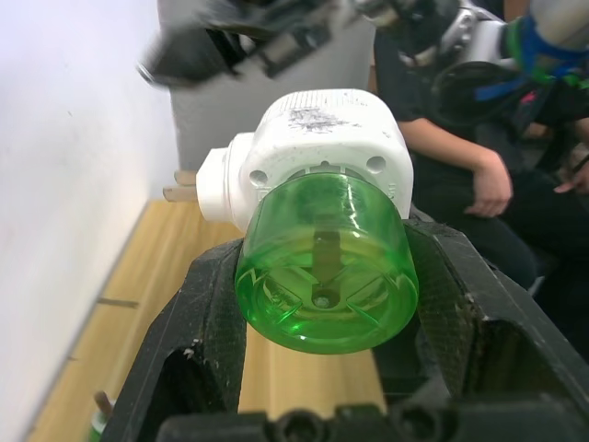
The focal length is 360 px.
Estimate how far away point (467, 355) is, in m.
0.065
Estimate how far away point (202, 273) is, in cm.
8.2
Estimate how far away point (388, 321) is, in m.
0.088
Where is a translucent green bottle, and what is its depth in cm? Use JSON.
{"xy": [326, 280], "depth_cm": 8.4}
